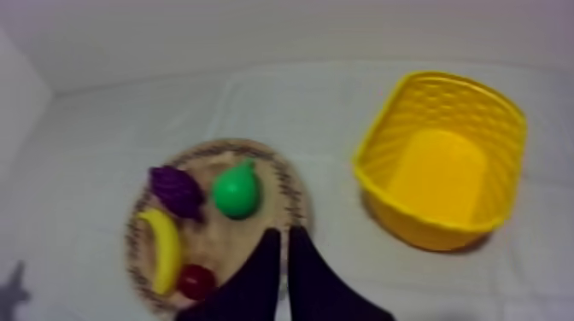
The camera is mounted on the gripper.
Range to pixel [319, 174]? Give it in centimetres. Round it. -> 48 cm from the camera.
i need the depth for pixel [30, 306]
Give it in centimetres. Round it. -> Approximately 44 cm.
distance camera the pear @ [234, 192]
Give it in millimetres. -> Close to 426 mm.
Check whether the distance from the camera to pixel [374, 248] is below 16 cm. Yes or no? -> No
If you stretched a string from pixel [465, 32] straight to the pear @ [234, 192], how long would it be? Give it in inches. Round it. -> ~19 in
